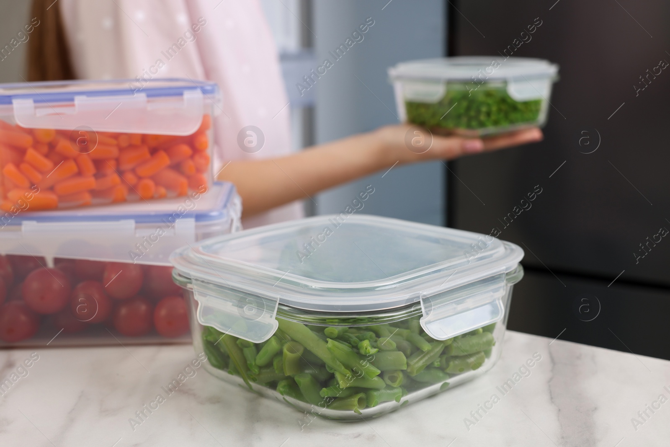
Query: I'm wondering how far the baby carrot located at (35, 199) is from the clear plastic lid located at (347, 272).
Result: roughly 24.0 centimeters
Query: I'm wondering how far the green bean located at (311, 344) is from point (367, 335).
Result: roughly 3.2 centimeters
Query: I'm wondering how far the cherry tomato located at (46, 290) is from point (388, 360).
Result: roughly 26.3 centimeters
